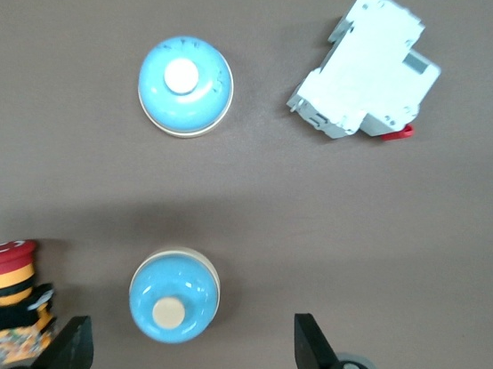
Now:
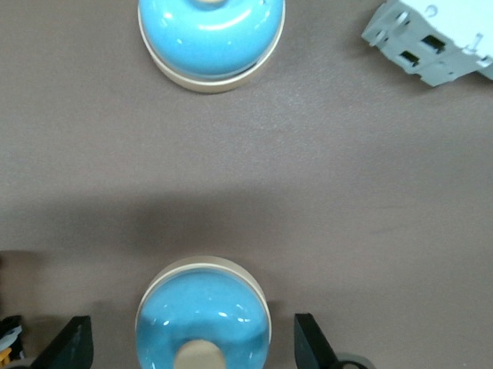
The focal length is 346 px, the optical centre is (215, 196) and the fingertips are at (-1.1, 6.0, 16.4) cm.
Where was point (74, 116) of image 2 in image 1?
[92, 150]
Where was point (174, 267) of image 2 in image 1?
[157, 252]
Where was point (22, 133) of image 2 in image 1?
[57, 160]
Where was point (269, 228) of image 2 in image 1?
[222, 228]
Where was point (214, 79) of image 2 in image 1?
[186, 132]
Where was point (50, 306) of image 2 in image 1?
[72, 277]
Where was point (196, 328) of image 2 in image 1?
[168, 291]
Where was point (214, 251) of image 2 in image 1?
[184, 243]
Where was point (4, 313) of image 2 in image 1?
[42, 280]
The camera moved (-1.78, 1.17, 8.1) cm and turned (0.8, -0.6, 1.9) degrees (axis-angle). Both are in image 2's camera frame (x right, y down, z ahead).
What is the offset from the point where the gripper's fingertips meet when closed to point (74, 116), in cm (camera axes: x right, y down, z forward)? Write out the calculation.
Match in image 1: (92, 150)
Lens distortion: small
Without the rotation = (92, 150) rotated by (-0.8, 0.6, -1.9) degrees = (95, 159)
Shift in y = 159 − 116 = 43 px
Pixels from centre = 159 − 196 = -37 px
Depth = (focal length × move down − pixels from centre × move ahead) ÷ shift = (346 × 1.17 − (-37) × 8.1) ÷ 43 = (404.82 − (-299.7)) ÷ 43 = 704.52 ÷ 43 = 16.4 cm
Right of the camera = (x − centre x) × depth ÷ focal length = (74 − 215) × 16.4 ÷ 346 = -6.7 cm
Down from the camera = (y − centre y) × depth ÷ focal length = (116 − 196) × 16.4 ÷ 346 = -3.8 cm
From the fingertips = (right, down, depth) − fingertips = (-6.7, -3.8, 16.4) − (-1.1, 6.0, 16.4) = (-5.6, -9.8, 0.0) cm
Between the fingers? no
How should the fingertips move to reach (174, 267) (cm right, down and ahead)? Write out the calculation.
Match in image 1: (157, 252)
Lens distortion: small, but the shift is too small to rely on once the turn is undone
Depth ≈ 16.1 cm
Right of the camera = (x − centre x) × depth ÷ focal length = (174 − 215) × 16.1 ÷ 346 = -1.9 cm
Down from the camera = (y − centre y) × depth ÷ focal length = (267 − 196) × 16.1 ÷ 346 = 3.3 cm
From the fingertips = (right, down, depth) − fingertips = (-1.9, 3.3, 16.1) − (-1.1, 6.0, 16.4) = (-0.8, -2.7, -0.3) cm
Between the fingers? no
